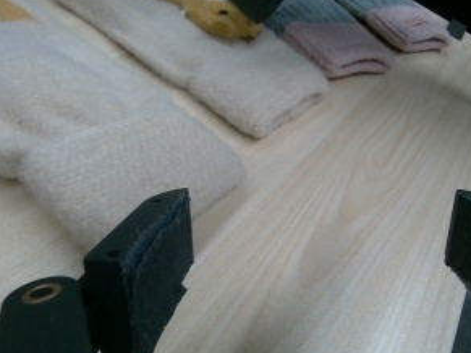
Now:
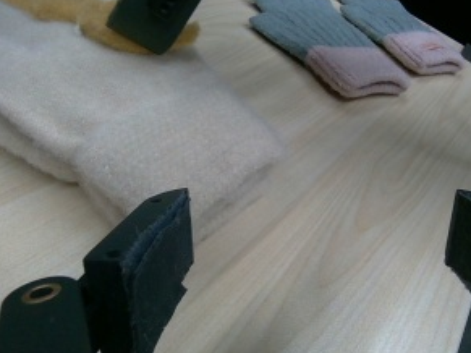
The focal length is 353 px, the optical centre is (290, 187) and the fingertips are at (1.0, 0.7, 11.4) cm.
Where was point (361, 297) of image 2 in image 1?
[348, 295]
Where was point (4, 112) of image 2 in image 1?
out of view
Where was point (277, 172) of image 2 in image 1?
[253, 160]
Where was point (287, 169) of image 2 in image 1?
[264, 157]
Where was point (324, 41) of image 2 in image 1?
[302, 16]
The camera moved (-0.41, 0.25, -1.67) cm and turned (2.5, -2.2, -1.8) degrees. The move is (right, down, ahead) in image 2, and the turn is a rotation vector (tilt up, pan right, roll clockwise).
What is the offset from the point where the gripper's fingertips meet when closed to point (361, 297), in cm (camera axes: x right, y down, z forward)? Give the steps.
Same point in image 1: (348, 295)
Lens distortion: small
Corrected for the turn = (348, 295) rotated by (-2.5, 2.2, 1.8) degrees = (359, 315)
Parallax in y = 315 - 297 = 18 px
Pixels from centre = 315 - 187 = 128 px
Depth = (focal length * move down - pixels from centre * move ahead) / parallax = (353 * 0.25 - 128 * (-1.67)) / 18 = (88.25 - (-213.76)) / 18 = 302.01 / 18 = 16.8 cm
Right of the camera = (x - centre x) * depth / focal length = (361 - 290) * 16.8 / 353 = 3.4 cm
Down from the camera = (y - centre y) * depth / focal length = (297 - 187) * 16.8 / 353 = 5.2 cm
Offset = (right, down, depth) - fingertips = (3.4, 5.2, 16.8) - (1.0, 0.7, 11.4) = (2.4, 4.5, 5.4) cm
Is that point where the fingertips would close? no
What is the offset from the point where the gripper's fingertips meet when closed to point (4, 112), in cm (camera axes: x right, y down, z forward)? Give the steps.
Same point in image 1: out of view, so can't triangulate
Estimated depth ~ 13.8 cm
Right of the camera = (x - centre x) * depth / focal length = (4 - 290) * 13.8 / 353 = -11.2 cm
Down from the camera = (y - centre y) * depth / focal length = (112 - 187) * 13.8 / 353 = -2.9 cm
Offset = (right, down, depth) - fingertips = (-11.2, -2.9, 13.8) - (1.0, 0.7, 11.4) = (-12.2, -3.6, 2.4) cm
Is that point where the fingertips would close? no
